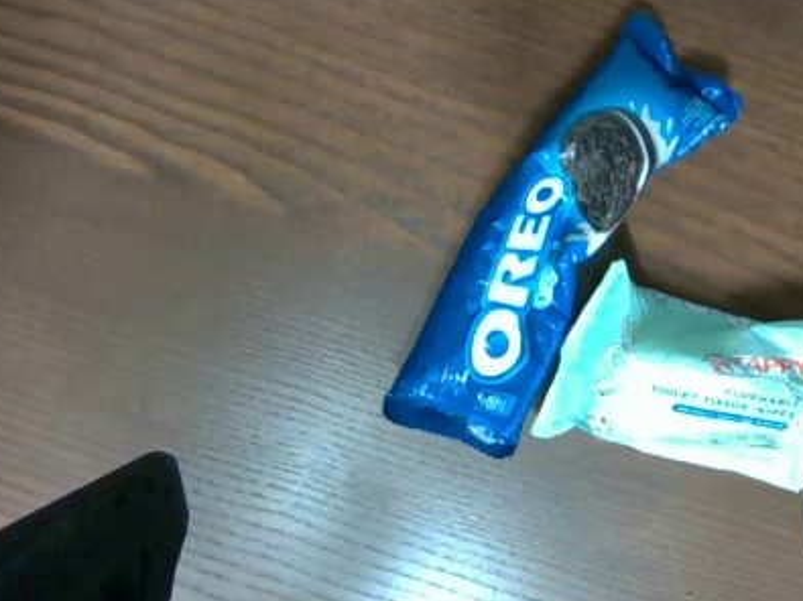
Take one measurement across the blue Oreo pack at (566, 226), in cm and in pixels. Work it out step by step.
Actual size ≈ 18.7 cm
Edge pixels: (430, 431), (677, 61)
Apparent size = √((677 − 430)² + (431 − 61)²) = 445 px
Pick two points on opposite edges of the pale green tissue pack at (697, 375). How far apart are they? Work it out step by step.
Actual size ≈ 6.5 cm
Edge pixels: (677, 459), (714, 309)
Apparent size = √((714 − 677)² + (459 − 309)²) = 154 px
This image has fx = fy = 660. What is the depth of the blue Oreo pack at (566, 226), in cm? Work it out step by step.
Depth = focal length × actual size / apparent size = 660 × 18.7 / 445 = 27.7 cm
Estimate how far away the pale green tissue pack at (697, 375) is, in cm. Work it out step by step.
Depth = focal length × actual size / apparent size = 660 × 6.5 / 154 = 27.9 cm
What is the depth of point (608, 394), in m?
0.267
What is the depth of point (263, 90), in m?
0.288
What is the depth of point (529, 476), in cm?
30.1
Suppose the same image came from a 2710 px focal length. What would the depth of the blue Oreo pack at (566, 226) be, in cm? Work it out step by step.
Depth = focal length × actual size / apparent size = 2710 × 18.7 / 445 = 113.9 cm
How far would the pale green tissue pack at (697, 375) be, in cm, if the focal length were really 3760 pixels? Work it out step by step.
Depth = focal length × actual size / apparent size = 3760 × 6.5 / 154 = 158.7 cm
